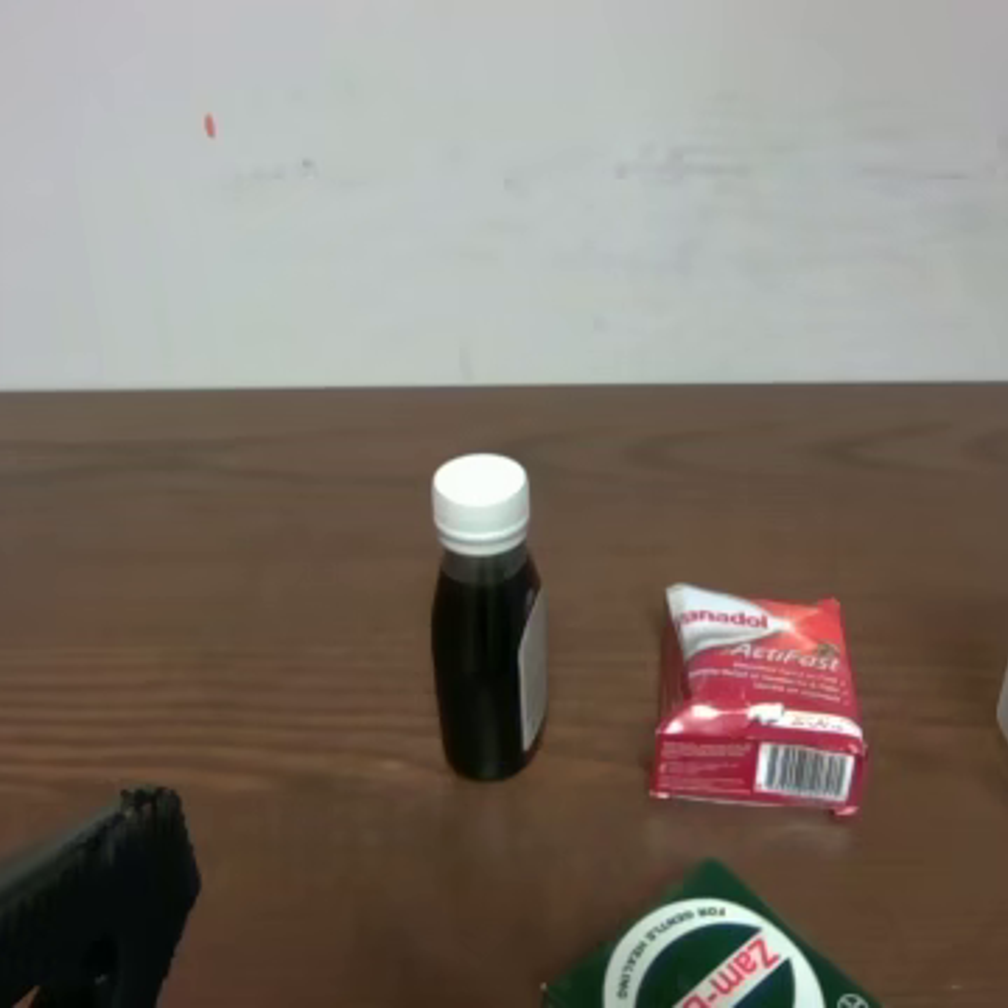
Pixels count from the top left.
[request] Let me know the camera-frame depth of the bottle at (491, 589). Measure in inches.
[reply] 11.2
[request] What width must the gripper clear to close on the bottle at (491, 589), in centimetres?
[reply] 3.7
